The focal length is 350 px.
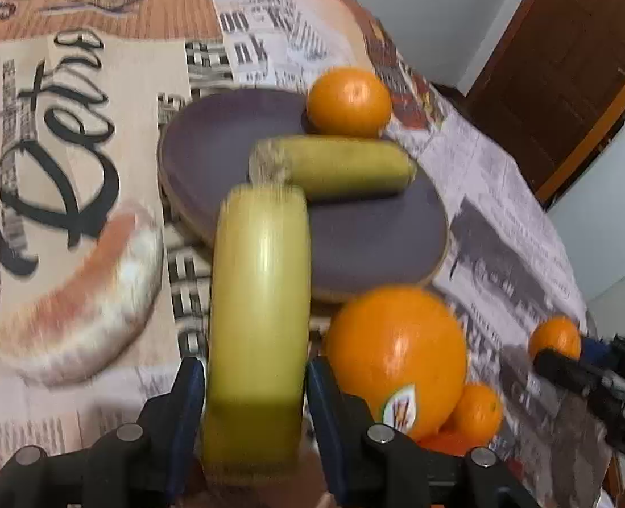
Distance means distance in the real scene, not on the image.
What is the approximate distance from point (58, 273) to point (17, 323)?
0.04 meters

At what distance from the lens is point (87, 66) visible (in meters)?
0.23

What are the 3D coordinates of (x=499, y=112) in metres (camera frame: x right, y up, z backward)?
(1.146, 0.850, -1.767)

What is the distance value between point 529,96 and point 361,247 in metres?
2.04

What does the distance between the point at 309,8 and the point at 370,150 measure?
32.7 centimetres

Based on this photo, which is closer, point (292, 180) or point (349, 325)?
point (349, 325)

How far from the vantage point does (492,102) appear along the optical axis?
179.4 centimetres

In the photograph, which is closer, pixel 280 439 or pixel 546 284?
pixel 280 439

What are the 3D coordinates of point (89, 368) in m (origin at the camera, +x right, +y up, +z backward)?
(-0.088, -0.046, -0.113)

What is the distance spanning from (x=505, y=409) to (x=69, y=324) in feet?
0.81

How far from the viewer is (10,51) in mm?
201

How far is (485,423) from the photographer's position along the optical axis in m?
0.14

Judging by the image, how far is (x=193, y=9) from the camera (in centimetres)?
33.9

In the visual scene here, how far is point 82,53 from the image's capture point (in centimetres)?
23.0

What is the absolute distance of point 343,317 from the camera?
0.13 metres

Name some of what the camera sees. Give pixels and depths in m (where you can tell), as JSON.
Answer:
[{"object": "dark purple plate", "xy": [376, 246], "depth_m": 0.210}, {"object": "orange", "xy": [348, 102], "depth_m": 0.235}, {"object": "wooden door", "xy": [598, 25]}]

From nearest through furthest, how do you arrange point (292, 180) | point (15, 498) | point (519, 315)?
1. point (15, 498)
2. point (292, 180)
3. point (519, 315)

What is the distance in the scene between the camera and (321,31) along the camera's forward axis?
0.37 m
